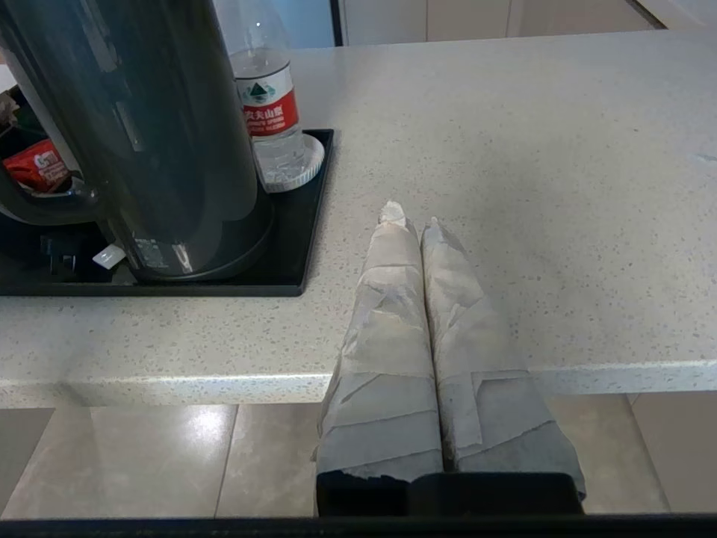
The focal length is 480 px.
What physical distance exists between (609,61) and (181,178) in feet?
1.879

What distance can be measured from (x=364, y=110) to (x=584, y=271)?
329mm

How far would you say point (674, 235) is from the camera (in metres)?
0.396

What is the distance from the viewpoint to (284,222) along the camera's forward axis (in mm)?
449

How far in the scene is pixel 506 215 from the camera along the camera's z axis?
0.435 metres

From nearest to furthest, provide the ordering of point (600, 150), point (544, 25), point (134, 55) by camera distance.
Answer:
point (134, 55)
point (600, 150)
point (544, 25)

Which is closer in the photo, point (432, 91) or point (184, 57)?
point (184, 57)

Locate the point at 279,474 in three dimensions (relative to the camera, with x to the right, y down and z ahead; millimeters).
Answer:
(-167, 438, 1022)

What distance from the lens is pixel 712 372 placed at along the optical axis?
321 millimetres

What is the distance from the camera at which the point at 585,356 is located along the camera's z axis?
328 millimetres

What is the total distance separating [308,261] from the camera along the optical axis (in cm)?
40.9

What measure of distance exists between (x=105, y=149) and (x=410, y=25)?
5.845ft

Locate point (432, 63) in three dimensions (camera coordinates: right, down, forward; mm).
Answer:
(101, -281, 648)

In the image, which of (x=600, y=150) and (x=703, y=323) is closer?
(x=703, y=323)

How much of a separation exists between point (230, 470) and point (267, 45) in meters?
0.900

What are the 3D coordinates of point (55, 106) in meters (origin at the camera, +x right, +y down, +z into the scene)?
(-0.182, -0.098, 0.293)

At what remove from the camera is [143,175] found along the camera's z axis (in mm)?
327

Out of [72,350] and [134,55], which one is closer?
[134,55]

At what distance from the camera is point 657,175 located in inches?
17.74

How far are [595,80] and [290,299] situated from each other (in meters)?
0.483

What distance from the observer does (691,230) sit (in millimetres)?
399

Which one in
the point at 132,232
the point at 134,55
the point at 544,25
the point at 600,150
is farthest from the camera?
the point at 544,25

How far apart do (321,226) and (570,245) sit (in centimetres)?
22.2
